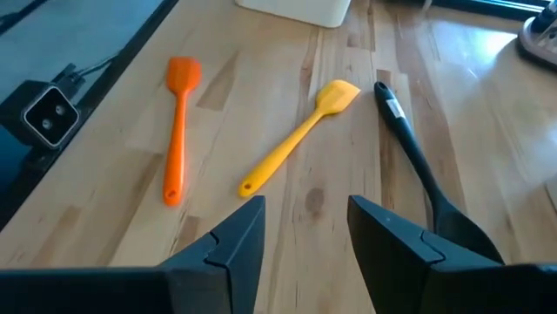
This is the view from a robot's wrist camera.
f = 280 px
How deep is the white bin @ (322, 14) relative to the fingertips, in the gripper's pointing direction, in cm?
37.3 cm.
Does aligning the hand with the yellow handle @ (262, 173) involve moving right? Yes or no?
No.
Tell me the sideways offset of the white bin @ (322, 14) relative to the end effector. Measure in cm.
I'd say 4.7 cm right.
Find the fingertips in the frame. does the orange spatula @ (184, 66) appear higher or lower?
The orange spatula @ (184, 66) is higher in the frame.
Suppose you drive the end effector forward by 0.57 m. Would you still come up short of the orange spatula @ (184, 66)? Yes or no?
No.
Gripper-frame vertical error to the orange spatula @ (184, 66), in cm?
It's 3.9 cm up.
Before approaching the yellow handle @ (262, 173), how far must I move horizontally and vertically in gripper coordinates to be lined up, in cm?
Go 3.1 cm left and 5.4 cm down.
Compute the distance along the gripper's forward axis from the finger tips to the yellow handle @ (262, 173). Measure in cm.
15.1 cm in the pointing direction.
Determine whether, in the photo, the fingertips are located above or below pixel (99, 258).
The fingertips appear above pixel (99, 258) in the photo.
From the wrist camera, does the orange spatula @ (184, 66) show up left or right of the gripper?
Easy: left.
